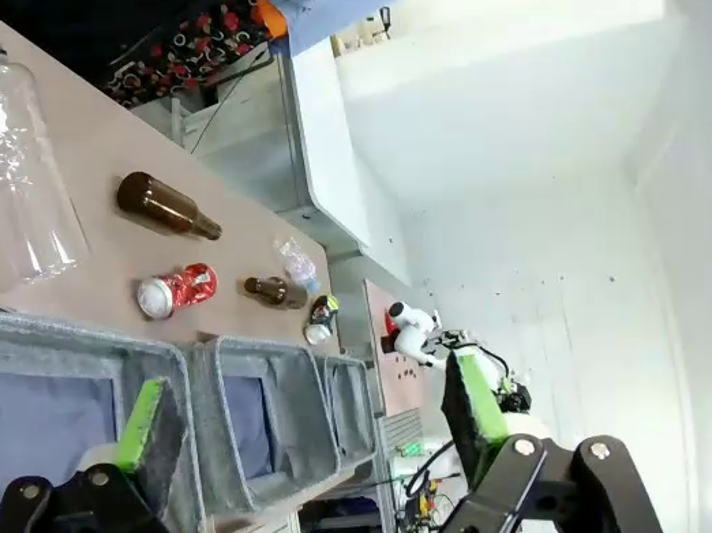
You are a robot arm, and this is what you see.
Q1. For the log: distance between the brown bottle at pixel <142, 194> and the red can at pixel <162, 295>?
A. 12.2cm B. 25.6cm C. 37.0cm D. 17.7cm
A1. A. 12.2cm

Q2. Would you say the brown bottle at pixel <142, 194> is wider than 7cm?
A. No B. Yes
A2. A. No

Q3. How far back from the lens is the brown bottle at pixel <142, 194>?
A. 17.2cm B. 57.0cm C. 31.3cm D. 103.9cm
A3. B. 57.0cm

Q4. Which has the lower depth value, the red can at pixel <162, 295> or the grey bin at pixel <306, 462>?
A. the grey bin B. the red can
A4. B. the red can

